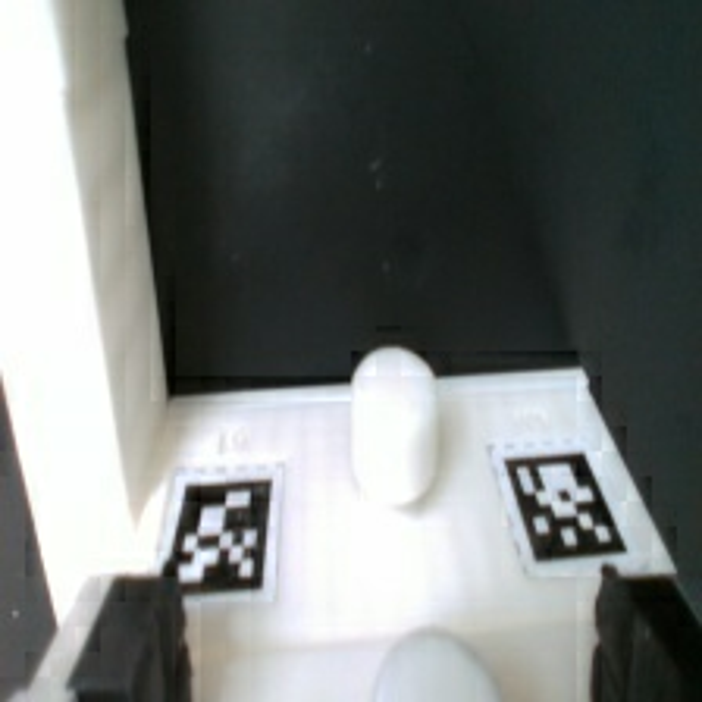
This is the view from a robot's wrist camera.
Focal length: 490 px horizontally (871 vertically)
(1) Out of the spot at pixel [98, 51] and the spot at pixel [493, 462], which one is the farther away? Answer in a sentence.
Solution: Comparing how far the spot at pixel [98, 51] and the spot at pixel [493, 462] are from the camera, the farther is the spot at pixel [493, 462].
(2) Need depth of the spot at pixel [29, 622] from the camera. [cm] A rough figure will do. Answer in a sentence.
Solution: The spot at pixel [29, 622] is at a depth of 15 centimetres.
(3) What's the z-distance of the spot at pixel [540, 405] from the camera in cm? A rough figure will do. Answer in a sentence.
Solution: Seen from the camera, the spot at pixel [540, 405] lies at a depth of 13 centimetres.
